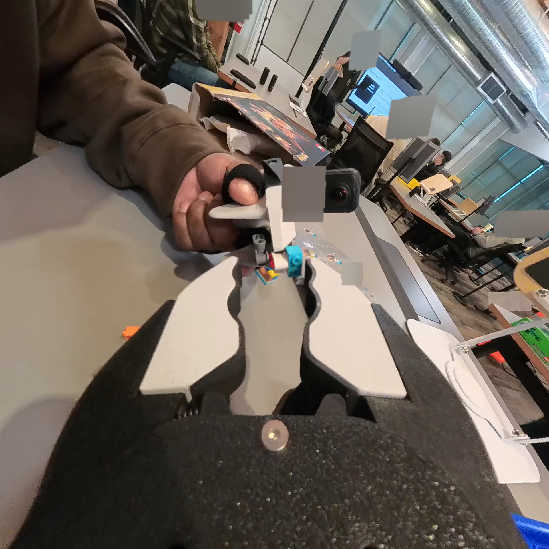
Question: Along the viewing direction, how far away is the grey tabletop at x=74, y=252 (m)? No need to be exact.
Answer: 0.20 m

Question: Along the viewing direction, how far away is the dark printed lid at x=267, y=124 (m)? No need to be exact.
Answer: 0.49 m

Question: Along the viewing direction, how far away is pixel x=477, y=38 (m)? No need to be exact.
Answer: 3.86 m

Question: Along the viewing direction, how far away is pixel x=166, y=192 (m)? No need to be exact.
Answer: 0.25 m

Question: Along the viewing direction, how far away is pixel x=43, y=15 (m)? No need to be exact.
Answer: 0.21 m

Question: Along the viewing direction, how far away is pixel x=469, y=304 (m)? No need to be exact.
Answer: 3.47 m

